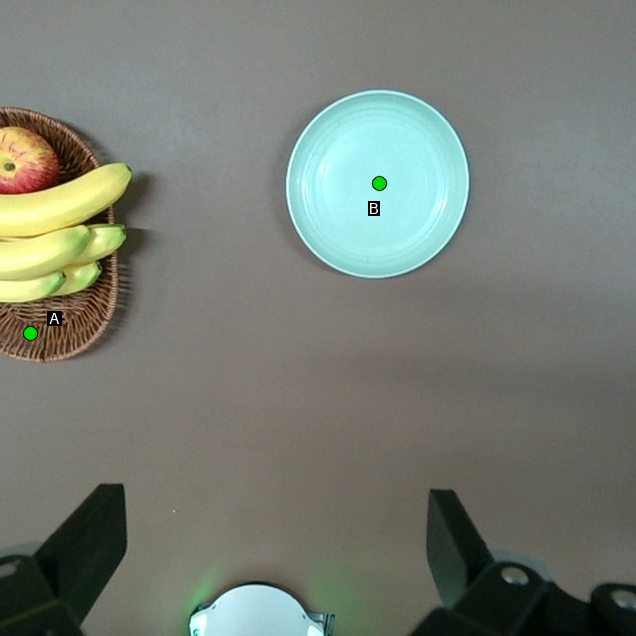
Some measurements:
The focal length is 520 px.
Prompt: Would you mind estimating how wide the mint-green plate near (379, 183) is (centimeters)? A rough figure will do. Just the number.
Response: 20

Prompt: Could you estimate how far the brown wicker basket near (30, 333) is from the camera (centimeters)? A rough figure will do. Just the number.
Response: 61

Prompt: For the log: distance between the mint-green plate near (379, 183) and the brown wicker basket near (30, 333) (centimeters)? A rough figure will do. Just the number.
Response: 45

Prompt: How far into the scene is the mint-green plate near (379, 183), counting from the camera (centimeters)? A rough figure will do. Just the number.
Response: 57

